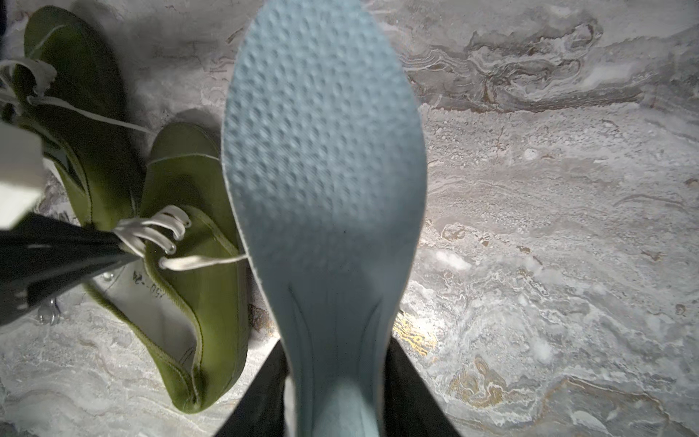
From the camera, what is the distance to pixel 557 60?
21.9 cm

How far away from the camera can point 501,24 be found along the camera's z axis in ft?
0.738

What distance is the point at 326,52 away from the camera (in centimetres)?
7.0

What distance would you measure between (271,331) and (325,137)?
0.878ft

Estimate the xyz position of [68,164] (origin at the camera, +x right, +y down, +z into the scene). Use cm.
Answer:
(-27.9, -4.7, 25.3)

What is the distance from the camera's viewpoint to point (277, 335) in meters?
0.281

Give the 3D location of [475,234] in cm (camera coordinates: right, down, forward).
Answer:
(13.2, 1.9, 23.7)

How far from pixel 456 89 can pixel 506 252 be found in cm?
15.2

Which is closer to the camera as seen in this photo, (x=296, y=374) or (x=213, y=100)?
(x=296, y=374)

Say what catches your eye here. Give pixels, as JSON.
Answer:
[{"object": "light blue insole", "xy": [321, 170]}]

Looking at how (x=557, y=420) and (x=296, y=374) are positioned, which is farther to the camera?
(x=557, y=420)

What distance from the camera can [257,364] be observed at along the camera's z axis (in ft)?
0.945

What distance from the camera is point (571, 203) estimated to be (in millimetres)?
221

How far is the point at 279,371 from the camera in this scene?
0.076m

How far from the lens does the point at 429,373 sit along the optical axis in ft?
0.833

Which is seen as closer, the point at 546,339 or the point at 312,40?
the point at 312,40

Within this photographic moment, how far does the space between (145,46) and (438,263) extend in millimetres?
400

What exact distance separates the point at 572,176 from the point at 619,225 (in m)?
0.054
